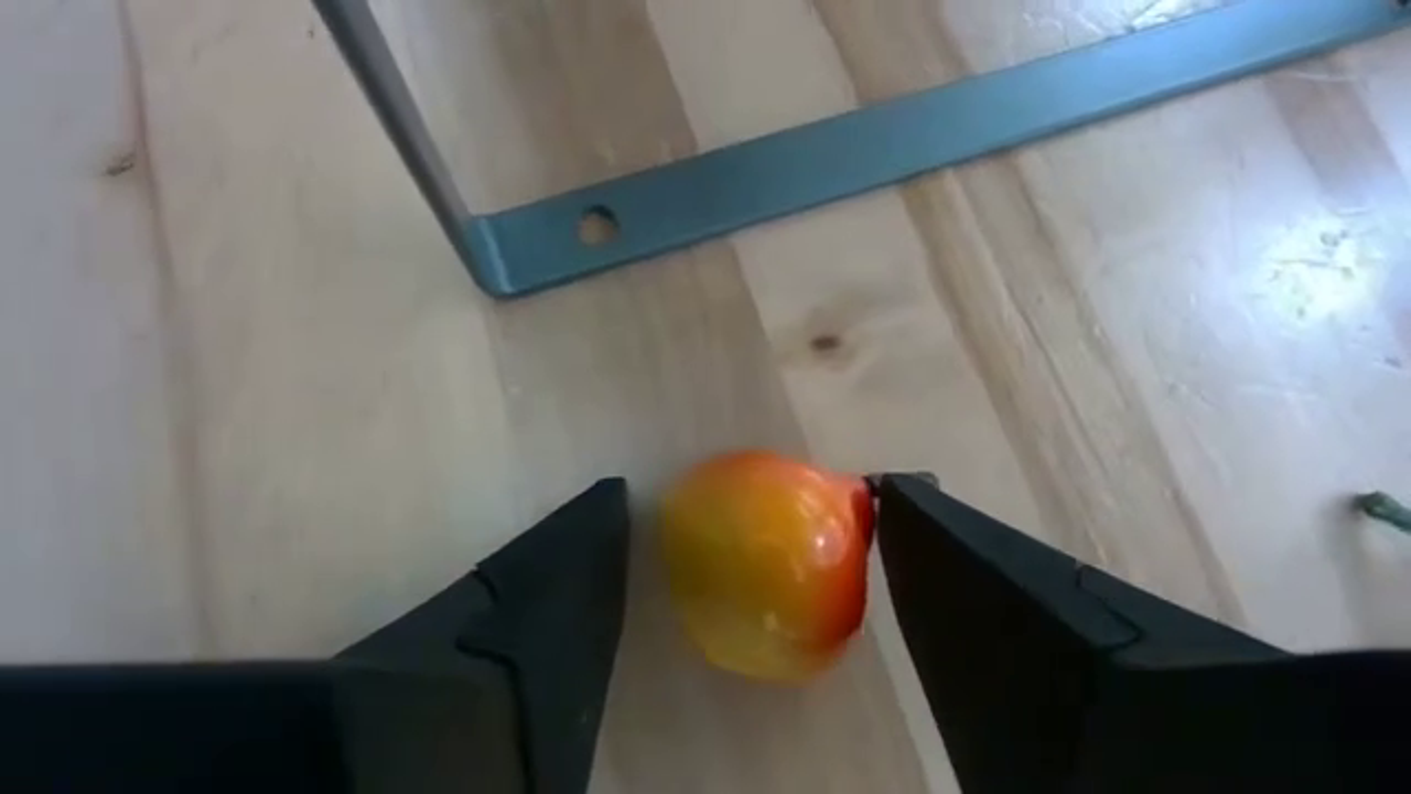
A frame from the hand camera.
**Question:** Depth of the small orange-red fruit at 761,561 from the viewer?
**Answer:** Approximately 0.094 metres.

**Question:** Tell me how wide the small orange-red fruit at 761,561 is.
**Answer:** Approximately 0.027 metres.

